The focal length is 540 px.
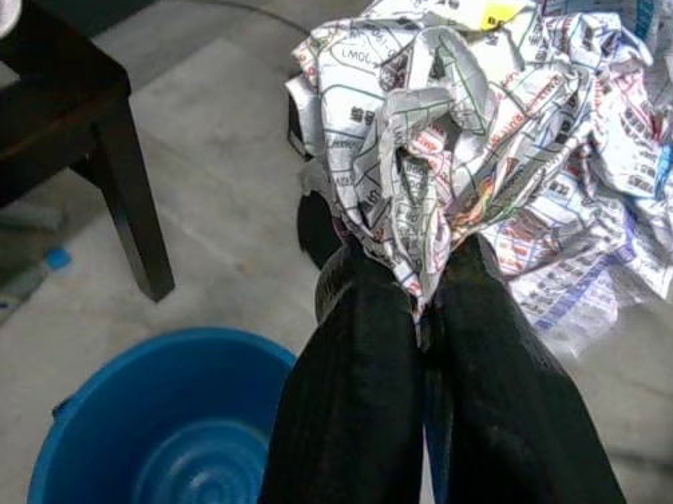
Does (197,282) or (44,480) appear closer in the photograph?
(44,480)

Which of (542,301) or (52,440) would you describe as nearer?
(542,301)

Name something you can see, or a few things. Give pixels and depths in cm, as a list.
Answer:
- bucket (165, 456): 72.9 cm

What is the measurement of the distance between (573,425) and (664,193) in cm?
8.0

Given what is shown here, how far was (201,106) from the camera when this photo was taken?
3.366ft

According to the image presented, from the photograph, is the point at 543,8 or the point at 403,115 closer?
the point at 403,115

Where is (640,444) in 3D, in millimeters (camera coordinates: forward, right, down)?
(834, 468, 297)

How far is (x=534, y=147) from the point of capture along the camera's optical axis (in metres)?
0.10

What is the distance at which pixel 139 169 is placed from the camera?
592mm

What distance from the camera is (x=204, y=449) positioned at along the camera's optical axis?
744 millimetres

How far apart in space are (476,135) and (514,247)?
3.2 centimetres

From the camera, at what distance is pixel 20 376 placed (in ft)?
2.52

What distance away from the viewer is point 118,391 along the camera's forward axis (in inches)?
21.80

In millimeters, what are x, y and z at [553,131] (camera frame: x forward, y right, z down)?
(98, 40, -22)

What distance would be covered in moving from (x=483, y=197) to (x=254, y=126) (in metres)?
0.97

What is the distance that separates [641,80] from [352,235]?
0.08 m

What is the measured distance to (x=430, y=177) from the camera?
0.09 m

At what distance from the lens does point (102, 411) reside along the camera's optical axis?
1.805 ft
